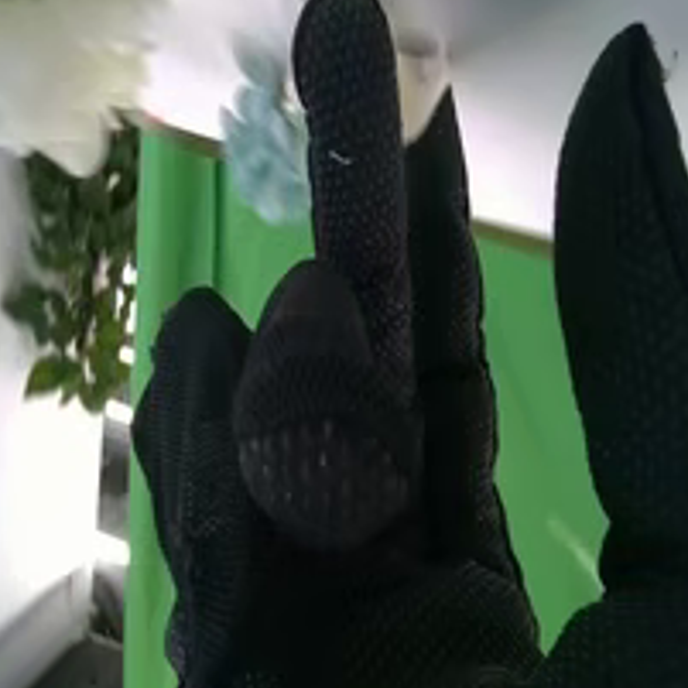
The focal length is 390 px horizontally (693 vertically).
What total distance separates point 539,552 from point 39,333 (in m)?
2.713

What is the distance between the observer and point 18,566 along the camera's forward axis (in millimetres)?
2446

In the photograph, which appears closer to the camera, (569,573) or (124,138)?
(569,573)

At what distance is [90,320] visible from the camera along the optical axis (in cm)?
247.6

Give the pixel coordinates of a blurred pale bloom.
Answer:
[268,145]

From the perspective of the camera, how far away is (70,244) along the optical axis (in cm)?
233.6

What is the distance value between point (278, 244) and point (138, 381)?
497mm

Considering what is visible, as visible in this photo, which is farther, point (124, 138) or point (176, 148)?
point (124, 138)

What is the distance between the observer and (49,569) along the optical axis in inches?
104.06

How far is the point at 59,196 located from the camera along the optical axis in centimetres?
228.0

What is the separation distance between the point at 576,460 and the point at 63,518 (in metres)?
3.124

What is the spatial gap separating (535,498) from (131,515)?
3.988 ft

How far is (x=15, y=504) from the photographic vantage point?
2.386 metres

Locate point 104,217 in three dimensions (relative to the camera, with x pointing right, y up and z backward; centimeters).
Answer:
(-147.3, 43.8, -237.1)

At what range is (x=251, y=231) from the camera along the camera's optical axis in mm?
1208

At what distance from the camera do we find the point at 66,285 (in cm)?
239.3

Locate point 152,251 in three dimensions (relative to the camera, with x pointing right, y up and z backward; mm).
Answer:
(-586, 159, -1182)
